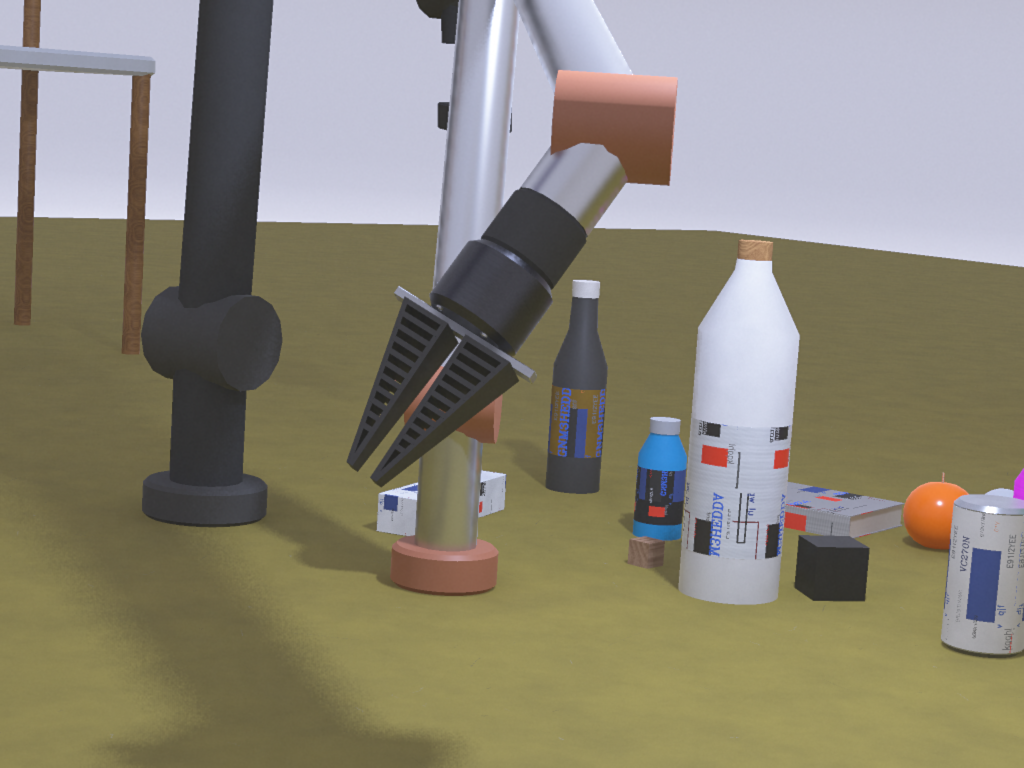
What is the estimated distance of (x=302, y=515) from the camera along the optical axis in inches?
78.62

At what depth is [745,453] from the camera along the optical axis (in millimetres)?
1722

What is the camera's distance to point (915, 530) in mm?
2015

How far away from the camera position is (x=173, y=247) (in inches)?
212.62

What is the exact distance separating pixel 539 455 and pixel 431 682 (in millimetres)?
1013

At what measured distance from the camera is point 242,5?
1882 mm

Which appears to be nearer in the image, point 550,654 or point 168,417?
point 550,654

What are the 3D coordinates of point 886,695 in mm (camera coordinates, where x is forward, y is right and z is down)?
(1484, 276, 229)

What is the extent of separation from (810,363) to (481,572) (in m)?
2.000

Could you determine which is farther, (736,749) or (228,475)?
(228,475)

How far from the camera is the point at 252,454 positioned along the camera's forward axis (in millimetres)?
2323

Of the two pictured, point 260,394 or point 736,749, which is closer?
point 736,749

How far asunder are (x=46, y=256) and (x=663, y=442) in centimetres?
316.1

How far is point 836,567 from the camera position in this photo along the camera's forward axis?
5.809ft

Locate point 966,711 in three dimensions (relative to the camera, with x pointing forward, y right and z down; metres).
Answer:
(1.456, 0.328, 0.237)

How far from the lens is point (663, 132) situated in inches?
49.60

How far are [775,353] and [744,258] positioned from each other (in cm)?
8.7

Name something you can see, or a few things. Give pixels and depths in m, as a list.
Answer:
- bottle (660,482): 1.980 m
